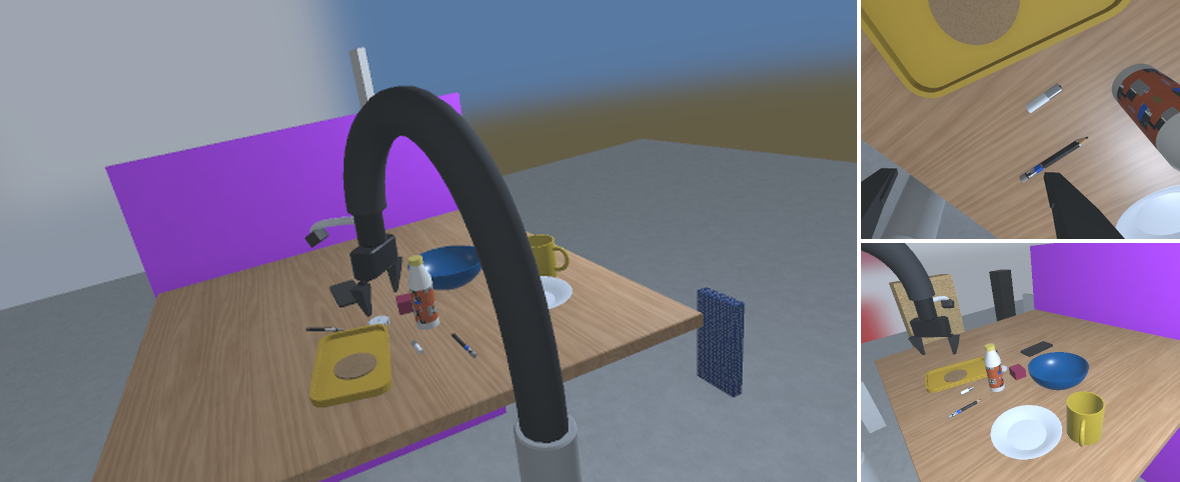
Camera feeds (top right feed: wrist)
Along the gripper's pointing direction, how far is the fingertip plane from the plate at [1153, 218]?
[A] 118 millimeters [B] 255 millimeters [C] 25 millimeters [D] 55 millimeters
[A]
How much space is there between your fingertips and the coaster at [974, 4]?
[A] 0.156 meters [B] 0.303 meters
[A]
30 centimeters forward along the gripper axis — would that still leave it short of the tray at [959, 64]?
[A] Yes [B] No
[B]
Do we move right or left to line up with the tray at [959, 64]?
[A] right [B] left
[B]
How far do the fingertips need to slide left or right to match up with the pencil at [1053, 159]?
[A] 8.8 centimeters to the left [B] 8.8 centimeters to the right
[B]
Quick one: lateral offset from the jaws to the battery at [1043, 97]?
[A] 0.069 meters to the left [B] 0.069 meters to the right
[B]
